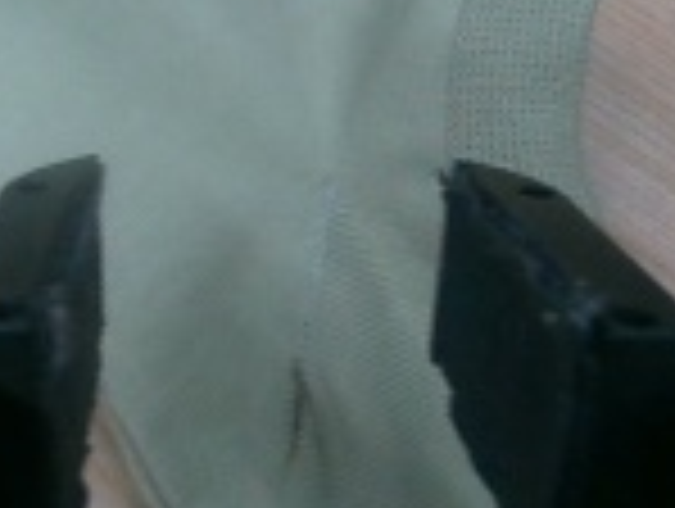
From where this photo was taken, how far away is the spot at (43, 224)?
3.3 in
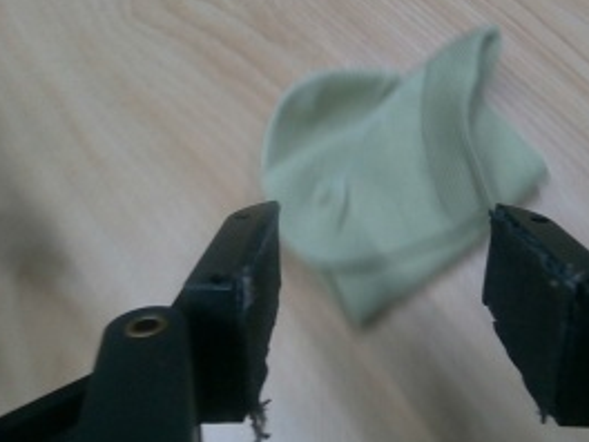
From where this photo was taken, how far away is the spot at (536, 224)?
3.5 in
